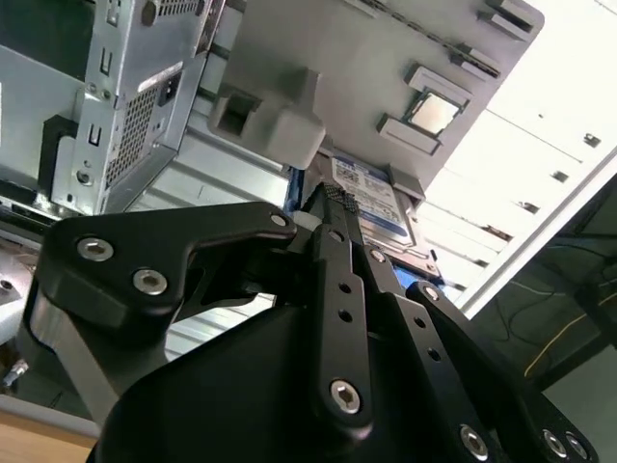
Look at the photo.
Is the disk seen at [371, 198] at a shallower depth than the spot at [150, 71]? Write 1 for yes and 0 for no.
0
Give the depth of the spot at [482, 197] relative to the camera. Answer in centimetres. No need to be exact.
39 cm
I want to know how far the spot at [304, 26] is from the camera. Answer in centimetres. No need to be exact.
31 cm
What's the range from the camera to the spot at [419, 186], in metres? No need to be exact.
0.36 m
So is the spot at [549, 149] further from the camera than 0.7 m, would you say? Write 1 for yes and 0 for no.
0
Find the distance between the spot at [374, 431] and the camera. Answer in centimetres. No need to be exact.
7 cm
